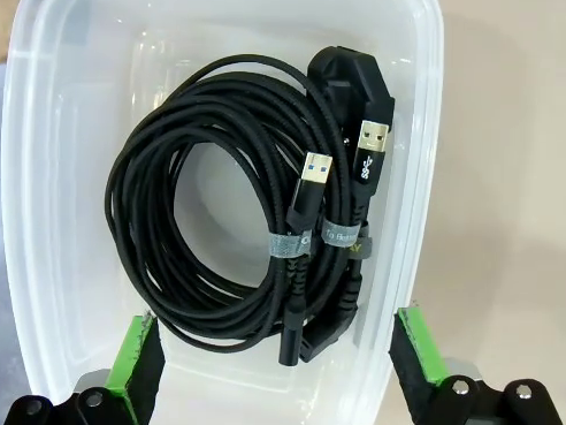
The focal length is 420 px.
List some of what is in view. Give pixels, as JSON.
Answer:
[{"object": "cables", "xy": [245, 221]}, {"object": "clear plastic bin", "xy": [51, 150]}]

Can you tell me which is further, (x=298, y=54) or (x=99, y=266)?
(x=99, y=266)

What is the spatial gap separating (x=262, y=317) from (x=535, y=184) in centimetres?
20.3

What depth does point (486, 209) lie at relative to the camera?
26.3 cm

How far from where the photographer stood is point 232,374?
0.323 m

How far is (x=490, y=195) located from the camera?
0.261m

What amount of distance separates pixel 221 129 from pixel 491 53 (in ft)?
0.600

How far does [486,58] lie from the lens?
9.46 inches

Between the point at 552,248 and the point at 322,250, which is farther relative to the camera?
the point at 552,248

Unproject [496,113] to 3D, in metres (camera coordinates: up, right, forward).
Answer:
(0.065, 0.142, 0.247)

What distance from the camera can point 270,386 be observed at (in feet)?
1.059

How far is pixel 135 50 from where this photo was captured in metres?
0.263

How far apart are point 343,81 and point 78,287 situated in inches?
8.61

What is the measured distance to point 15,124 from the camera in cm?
19.1

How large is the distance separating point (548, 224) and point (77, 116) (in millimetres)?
326

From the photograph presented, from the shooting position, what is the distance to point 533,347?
0.914ft

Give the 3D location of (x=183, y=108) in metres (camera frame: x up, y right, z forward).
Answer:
(0.057, -0.055, 0.221)

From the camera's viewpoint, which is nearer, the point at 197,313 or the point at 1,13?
the point at 197,313
